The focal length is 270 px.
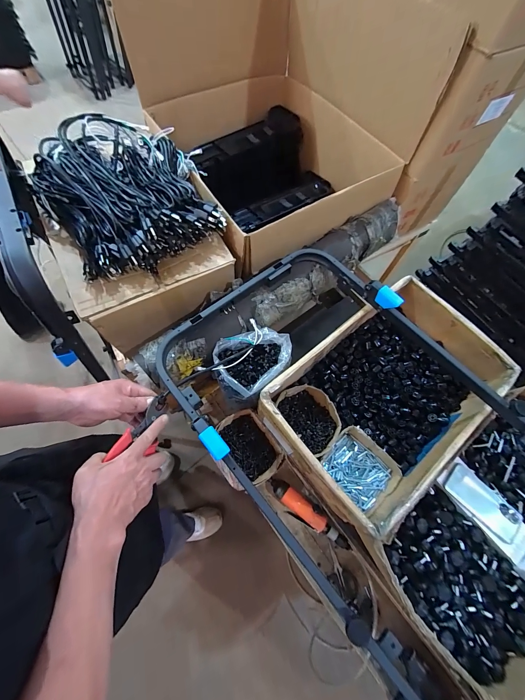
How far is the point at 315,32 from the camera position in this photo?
0.804 m

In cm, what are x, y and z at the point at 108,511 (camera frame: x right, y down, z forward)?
(-21.5, 22.7, 38.2)

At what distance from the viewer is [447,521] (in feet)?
1.967

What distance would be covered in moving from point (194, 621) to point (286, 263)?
4.569 feet

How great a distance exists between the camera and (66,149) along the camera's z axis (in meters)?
0.628

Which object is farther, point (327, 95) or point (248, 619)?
point (248, 619)

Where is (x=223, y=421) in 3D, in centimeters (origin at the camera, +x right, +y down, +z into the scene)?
(-9.6, 17.8, 67.3)

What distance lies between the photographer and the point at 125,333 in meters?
0.637

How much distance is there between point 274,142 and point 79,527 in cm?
110.5

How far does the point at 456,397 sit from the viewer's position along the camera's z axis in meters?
0.730

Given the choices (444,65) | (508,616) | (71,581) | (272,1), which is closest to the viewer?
(71,581)

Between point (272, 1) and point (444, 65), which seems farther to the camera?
point (272, 1)

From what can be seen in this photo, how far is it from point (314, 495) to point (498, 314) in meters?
1.473

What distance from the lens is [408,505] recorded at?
51.1 centimetres

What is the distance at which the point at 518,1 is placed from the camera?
0.477 m

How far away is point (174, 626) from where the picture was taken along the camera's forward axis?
1057 mm

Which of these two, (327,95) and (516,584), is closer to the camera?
(516,584)

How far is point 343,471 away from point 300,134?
1067 mm

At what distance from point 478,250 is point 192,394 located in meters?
1.426

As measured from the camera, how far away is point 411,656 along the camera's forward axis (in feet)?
1.893

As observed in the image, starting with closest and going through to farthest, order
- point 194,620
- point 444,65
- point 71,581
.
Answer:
1. point 71,581
2. point 444,65
3. point 194,620

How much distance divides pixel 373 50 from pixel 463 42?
28.9cm

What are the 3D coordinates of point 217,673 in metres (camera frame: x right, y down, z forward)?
(-0.182, 1.312, 1.092)
